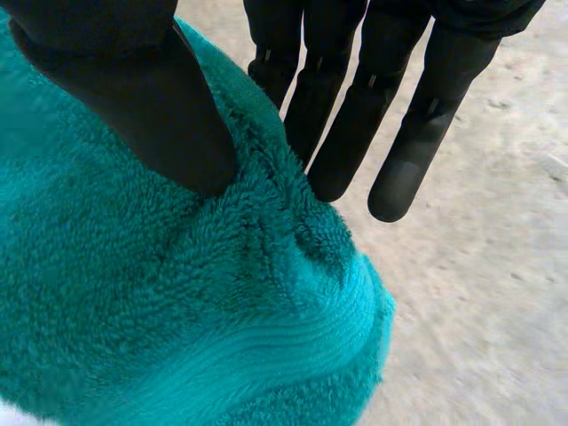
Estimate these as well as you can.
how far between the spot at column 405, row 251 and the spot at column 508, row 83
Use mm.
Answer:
290 millimeters.
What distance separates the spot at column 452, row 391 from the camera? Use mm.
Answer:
507 millimeters.
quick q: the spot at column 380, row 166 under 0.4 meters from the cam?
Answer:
No.
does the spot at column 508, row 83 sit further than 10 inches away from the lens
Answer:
Yes.
